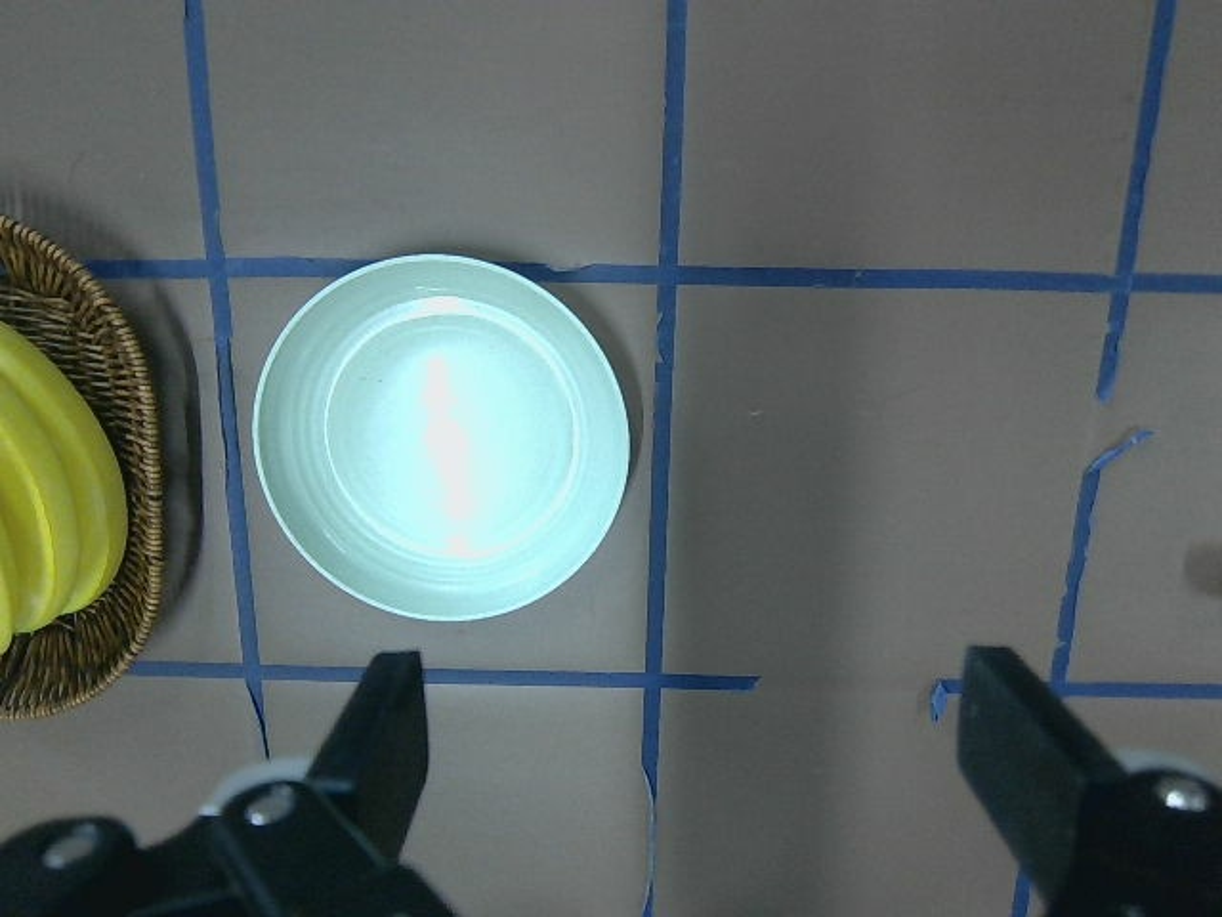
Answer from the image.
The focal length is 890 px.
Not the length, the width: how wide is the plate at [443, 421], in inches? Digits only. 7.7
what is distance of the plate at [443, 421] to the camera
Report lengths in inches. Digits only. 19.0
